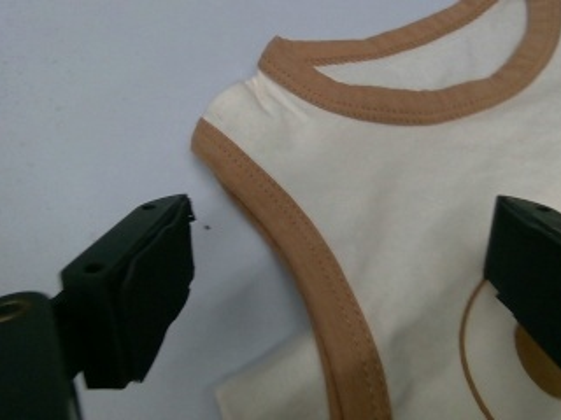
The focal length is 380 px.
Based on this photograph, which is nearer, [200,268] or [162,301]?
[162,301]

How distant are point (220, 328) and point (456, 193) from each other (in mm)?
88

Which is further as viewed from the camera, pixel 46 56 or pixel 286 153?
pixel 46 56

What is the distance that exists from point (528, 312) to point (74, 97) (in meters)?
0.17

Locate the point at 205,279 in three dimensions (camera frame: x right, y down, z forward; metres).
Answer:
(-0.023, 0.022, 0.121)

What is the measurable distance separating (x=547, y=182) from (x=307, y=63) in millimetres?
98

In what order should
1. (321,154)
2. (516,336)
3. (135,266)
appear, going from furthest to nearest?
(321,154) > (516,336) > (135,266)

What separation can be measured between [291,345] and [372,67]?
108mm

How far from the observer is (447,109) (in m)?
0.14

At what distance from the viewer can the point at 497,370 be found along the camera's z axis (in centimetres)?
10.2

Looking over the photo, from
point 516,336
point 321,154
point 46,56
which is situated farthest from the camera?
point 46,56

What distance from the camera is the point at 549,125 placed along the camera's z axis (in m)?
0.13

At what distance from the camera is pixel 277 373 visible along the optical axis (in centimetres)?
10.8

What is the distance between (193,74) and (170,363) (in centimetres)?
10.6

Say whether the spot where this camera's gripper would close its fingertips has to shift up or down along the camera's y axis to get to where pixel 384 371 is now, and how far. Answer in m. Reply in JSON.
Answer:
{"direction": "down", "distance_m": 0.039}

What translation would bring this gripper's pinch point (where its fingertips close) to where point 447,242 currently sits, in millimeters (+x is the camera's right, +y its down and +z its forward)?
(34, 4, 7)

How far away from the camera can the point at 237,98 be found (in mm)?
146

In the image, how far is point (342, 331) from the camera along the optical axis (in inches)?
4.22

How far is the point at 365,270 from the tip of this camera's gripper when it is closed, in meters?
0.01

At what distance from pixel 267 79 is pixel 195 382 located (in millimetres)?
109

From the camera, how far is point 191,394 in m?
0.11

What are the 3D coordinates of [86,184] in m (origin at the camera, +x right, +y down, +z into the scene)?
(-0.067, -0.009, 0.138)

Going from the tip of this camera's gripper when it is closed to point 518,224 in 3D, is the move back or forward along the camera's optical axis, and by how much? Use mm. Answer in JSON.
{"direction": "back", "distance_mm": 33}

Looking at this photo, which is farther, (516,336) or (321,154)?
(321,154)

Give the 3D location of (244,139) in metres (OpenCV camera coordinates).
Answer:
(-0.013, -0.026, 0.139)

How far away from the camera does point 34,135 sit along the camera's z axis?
0.15 metres

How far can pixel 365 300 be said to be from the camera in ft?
0.37
